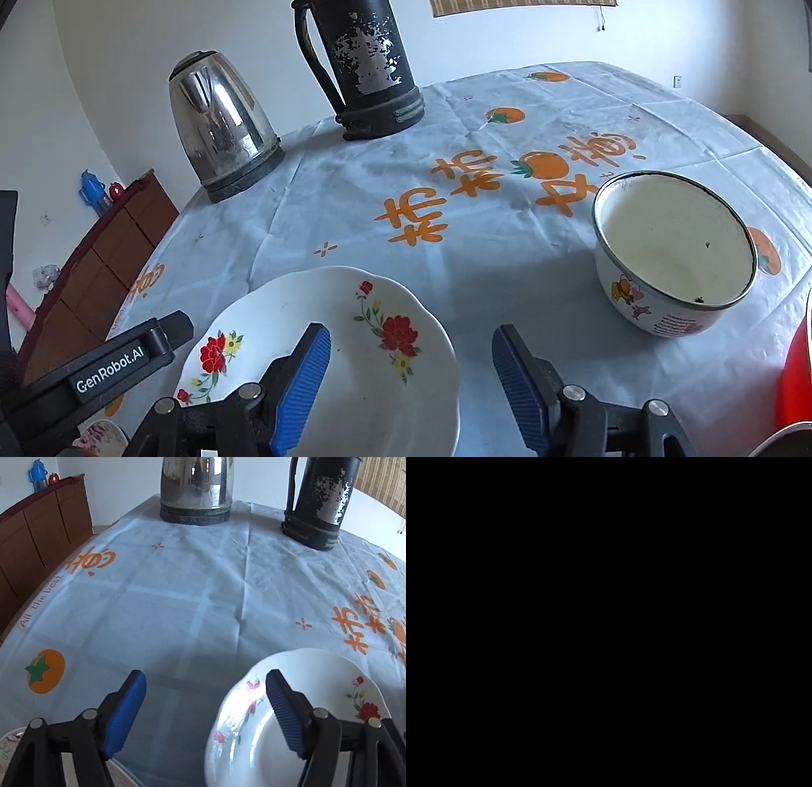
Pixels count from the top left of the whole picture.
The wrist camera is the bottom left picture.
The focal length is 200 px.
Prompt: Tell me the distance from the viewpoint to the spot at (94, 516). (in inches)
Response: I'd say 73 inches.

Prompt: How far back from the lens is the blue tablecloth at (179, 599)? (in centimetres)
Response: Maybe 24 centimetres.

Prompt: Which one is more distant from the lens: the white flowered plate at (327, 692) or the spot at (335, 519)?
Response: My answer is the spot at (335, 519).

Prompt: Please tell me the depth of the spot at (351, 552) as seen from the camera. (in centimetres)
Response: The spot at (351, 552) sits about 38 centimetres away.

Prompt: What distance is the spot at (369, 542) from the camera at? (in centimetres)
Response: Looks like 47 centimetres.

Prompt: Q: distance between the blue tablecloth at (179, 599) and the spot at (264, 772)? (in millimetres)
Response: Just about 199 millimetres.

